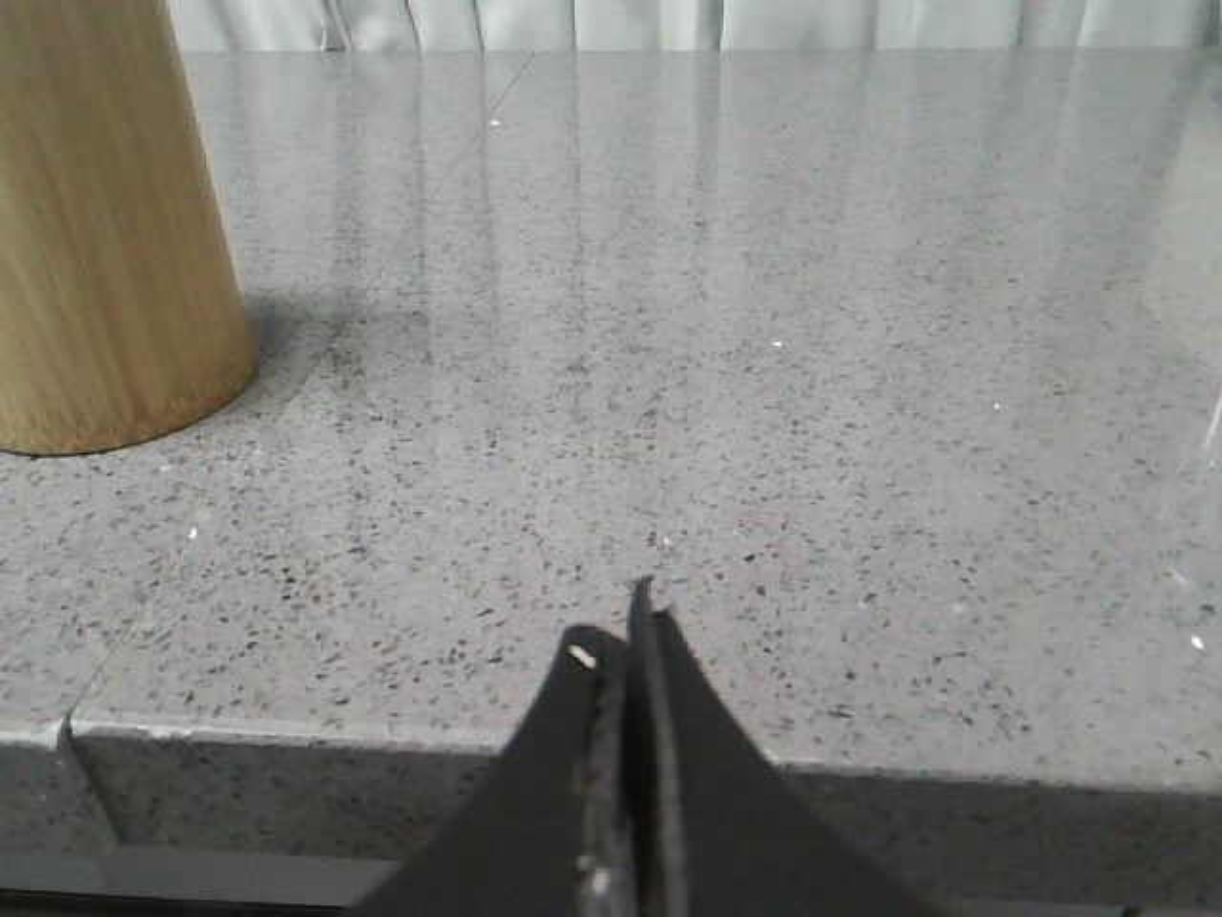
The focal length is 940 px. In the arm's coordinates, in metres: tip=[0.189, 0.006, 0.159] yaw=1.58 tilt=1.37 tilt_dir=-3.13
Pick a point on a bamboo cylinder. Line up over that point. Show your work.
Bamboo cylinder: pixel (105, 232)
Going straight down, the gripper lands: below the picture
Error right in the picture: about -0.127 m
Error up in the picture: about 0.146 m
Picture right, in the arm's axes = (cos(yaw), sin(yaw)) = (cos(1.58), sin(1.58)) = (-0.009, 1.000)
Picture up, in the arm's axes = (-sin(yaw), cos(yaw)) = (-1.000, -0.009)
Move = error right * picture right + error up * picture up = -0.127 * (-0.009, 1.000) + 0.146 * (-1.000, -0.009) = (-0.145, -0.128) m
Target = tip + move = (0.189, 0.006) + (-0.145, -0.128) = (0.044, -0.122) m
Distance to move = sqrt((-0.145)^2 + (-0.128)^2) = 0.193 m
Already lined up (within 0.02 m)? 0.193 >= 0.02, so no
